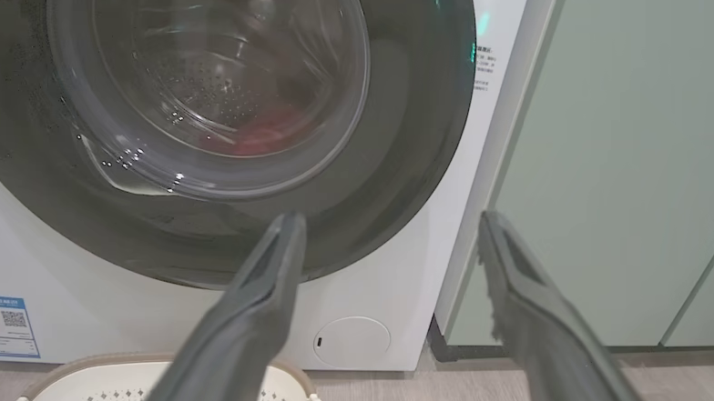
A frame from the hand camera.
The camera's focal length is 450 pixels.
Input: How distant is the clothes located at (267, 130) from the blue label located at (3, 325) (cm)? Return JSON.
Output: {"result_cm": 44.2}
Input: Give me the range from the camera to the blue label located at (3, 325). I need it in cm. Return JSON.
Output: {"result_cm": 62.4}
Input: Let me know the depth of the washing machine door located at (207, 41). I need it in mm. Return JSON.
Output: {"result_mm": 473}
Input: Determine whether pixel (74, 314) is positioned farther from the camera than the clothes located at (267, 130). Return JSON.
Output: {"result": true}
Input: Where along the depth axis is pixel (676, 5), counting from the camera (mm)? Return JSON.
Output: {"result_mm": 447}
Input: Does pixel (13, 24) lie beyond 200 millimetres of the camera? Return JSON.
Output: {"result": true}
